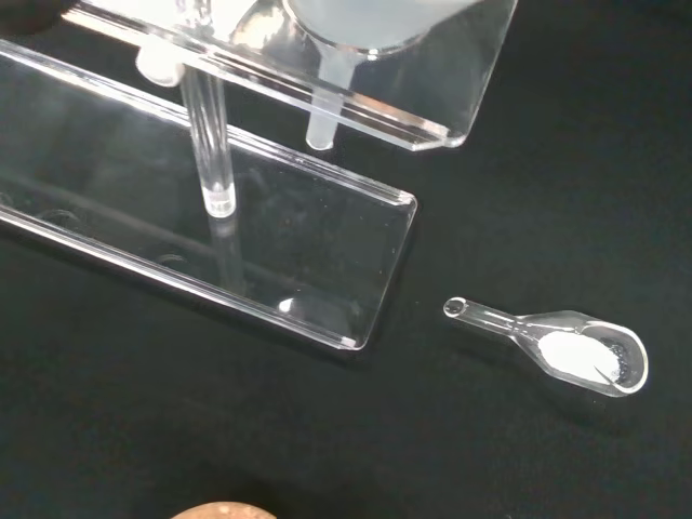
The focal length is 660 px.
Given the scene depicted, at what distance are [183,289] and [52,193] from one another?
0.286ft

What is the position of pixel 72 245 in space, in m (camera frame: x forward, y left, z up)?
(0.340, 0.141, 0.008)

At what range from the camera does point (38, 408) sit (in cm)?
31.0

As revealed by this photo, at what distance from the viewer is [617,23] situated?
0.44 m

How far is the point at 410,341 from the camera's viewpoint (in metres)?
0.34

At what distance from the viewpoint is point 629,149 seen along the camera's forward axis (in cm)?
40.2

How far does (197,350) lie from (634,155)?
27.9cm

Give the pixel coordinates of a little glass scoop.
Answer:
(562, 348)

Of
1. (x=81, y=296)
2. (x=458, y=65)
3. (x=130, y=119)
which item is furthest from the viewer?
(x=130, y=119)

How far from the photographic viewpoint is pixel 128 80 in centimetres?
37.9

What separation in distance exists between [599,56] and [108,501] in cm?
38.0

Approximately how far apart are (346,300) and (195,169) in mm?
111

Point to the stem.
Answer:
[321, 112]

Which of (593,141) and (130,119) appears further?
(593,141)

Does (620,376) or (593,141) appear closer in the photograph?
(620,376)

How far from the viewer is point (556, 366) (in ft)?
1.12

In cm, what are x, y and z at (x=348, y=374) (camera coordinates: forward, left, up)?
(33.2, 0.0, -5.7)

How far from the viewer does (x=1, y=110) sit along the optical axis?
36.3 centimetres

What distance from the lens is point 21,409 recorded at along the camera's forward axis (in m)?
0.31
